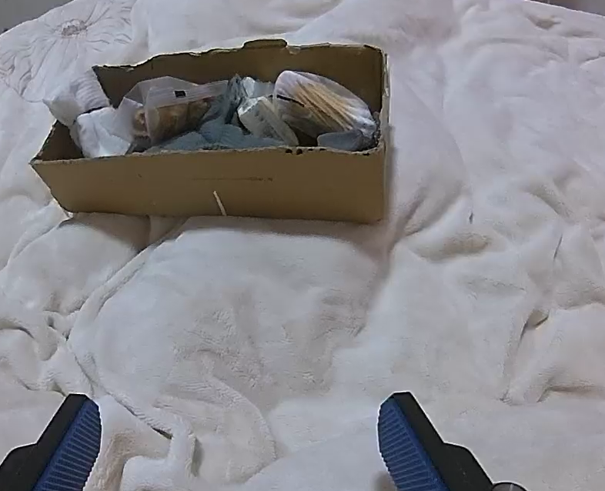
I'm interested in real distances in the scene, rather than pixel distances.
The straight-line distance between the spot at pixel x=187, y=270 and the spot at pixel x=31, y=182 is 9.9 in.
The straight-line distance between the spot at pixel x=75, y=268 and the spot at pixel x=252, y=416 is 7.0 in.
The straight-line distance between the spot at pixel x=590, y=91 and the spot at pixel x=398, y=451 is 26.4 in.
The camera's distance to the spot at pixel x=311, y=124 is greater than its distance to the spot at pixel x=252, y=416 by 2.6 in.
